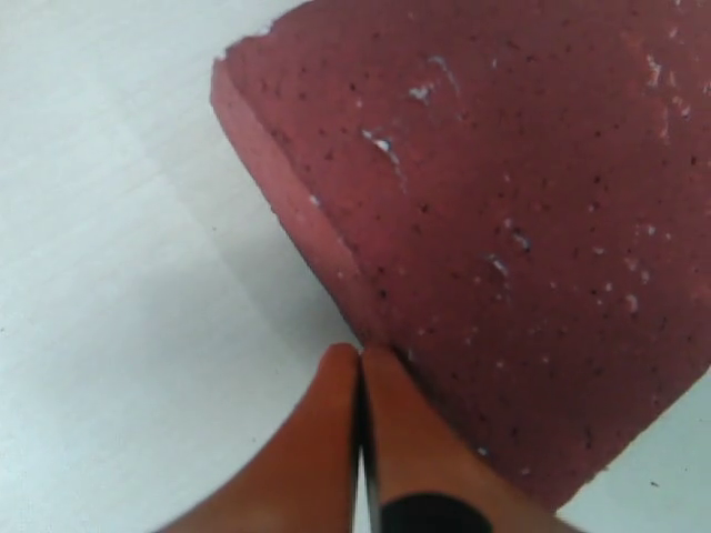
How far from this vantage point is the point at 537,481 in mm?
108

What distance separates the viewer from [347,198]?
108 millimetres

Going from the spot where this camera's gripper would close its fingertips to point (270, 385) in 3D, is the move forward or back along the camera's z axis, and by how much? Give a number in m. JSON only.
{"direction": "forward", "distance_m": 0.032}

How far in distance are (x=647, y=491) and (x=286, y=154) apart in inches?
6.82

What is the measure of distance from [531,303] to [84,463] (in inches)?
4.56

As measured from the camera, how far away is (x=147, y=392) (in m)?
0.143

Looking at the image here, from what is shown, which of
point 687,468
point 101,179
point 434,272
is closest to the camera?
point 434,272

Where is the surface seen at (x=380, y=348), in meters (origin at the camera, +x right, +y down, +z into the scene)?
(0.005, 0.022, 0.111)

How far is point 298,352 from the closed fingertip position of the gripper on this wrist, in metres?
0.038

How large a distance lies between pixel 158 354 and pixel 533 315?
0.094 metres

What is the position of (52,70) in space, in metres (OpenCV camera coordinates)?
(-0.073, -0.041, 0.134)

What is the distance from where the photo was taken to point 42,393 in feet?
0.445

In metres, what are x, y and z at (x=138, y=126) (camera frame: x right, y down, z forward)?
(-0.055, -0.029, 0.139)

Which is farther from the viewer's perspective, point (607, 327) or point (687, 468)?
point (687, 468)

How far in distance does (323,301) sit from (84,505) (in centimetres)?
7.9

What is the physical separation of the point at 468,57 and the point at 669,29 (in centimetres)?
5.0

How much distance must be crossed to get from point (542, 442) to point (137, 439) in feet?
0.327

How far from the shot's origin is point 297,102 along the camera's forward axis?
0.109 m

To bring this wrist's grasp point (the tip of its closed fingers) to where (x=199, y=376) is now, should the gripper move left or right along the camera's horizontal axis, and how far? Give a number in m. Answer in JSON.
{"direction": "left", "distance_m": 0.043}

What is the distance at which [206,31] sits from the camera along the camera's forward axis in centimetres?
14.3

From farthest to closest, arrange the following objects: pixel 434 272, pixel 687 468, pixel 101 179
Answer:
1. pixel 687 468
2. pixel 101 179
3. pixel 434 272

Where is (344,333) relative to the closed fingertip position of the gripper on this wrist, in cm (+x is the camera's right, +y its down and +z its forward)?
(-0.4, -0.5, 3.7)

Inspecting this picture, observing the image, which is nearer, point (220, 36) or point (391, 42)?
point (391, 42)

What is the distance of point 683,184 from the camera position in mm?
124

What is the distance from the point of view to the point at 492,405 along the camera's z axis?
0.356 ft

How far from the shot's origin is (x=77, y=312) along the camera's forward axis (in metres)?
0.137
